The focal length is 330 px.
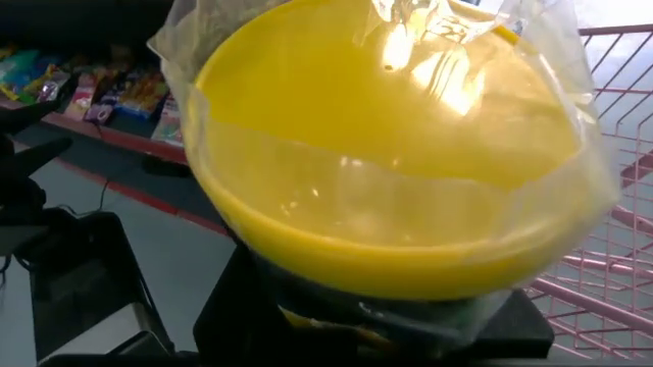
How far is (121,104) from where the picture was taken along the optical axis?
91.3 centimetres

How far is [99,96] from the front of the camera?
3.273 ft

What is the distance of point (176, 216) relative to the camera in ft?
4.232

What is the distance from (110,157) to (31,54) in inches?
18.25

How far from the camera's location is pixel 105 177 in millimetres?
1430

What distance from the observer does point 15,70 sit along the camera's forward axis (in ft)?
4.028

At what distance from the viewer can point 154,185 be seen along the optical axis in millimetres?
1321

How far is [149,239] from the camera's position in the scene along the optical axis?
1283 millimetres

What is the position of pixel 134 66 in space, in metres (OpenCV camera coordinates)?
(-0.592, -0.363, 1.033)

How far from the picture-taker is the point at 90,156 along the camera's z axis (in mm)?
1542

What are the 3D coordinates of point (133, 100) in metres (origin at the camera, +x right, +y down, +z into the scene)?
(-0.521, -0.226, 0.905)

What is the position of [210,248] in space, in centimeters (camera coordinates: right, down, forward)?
(-40.3, 22.8, 117.7)

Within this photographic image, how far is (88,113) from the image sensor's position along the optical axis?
969 millimetres

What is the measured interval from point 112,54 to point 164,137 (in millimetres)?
527

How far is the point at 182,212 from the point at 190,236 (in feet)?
0.302

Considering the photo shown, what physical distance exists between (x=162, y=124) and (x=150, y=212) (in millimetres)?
653
